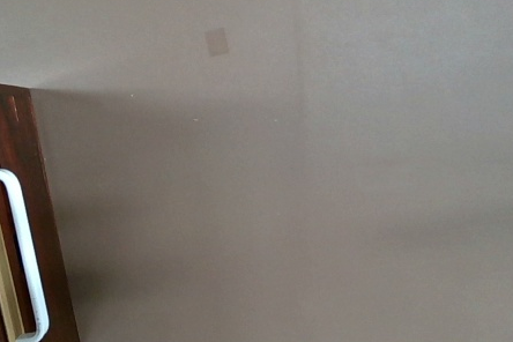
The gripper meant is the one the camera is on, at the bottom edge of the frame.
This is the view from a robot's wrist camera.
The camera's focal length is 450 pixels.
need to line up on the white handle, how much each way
left by 0.167 m; up by 0.028 m

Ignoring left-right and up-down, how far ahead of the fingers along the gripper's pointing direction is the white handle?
~0.244 m

